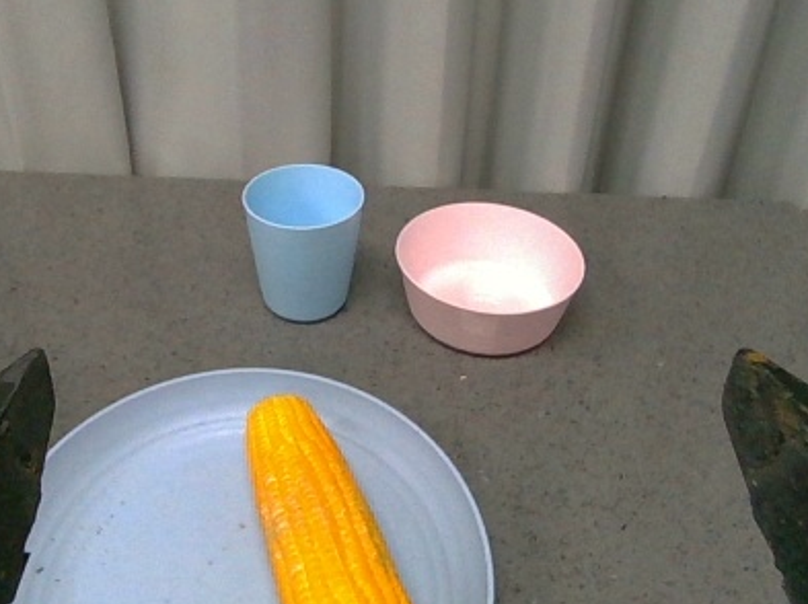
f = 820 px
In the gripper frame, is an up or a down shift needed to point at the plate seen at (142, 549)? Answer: For pointing at the plate seen at (142, 549), the required vertical shift in the gripper frame is down.
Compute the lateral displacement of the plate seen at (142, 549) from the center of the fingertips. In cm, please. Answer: 8.7 cm to the left.
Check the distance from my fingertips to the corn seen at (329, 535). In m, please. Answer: The fingertips are 0.274 m from the corn seen at (329, 535).
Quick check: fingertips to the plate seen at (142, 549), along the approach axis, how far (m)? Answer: Something like 0.176 m.
